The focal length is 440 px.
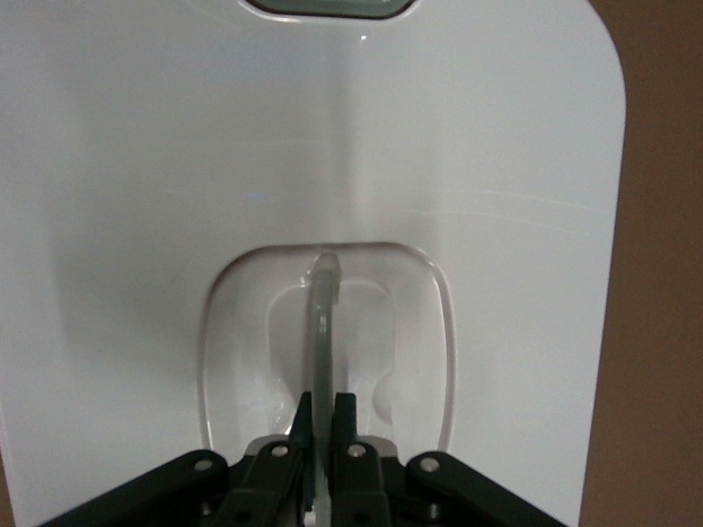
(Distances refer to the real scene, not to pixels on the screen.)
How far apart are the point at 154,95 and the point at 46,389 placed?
0.123 m

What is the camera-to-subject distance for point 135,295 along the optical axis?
16.3 centimetres

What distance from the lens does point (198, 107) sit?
0.518 ft

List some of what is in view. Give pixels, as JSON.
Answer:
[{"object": "clear handle", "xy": [322, 321]}]

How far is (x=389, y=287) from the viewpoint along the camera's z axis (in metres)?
0.173

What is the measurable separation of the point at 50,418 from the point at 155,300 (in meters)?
0.070

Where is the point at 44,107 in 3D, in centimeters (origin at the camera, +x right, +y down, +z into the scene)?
(-10.9, -5.5, 15.5)

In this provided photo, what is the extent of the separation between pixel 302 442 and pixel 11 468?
0.467 feet

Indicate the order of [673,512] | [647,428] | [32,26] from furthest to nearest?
1. [673,512]
2. [647,428]
3. [32,26]

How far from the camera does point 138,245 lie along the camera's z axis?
0.528 ft

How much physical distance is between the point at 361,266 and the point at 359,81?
0.068 metres

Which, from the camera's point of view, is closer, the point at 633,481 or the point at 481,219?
the point at 481,219

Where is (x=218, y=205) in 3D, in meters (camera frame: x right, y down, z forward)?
(-0.049, -0.021, 0.160)

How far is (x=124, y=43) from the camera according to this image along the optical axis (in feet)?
0.500

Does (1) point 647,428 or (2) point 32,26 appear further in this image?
(1) point 647,428

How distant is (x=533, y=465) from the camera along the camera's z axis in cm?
19.9

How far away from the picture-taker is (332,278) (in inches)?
6.58

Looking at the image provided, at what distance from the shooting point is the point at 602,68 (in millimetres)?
165
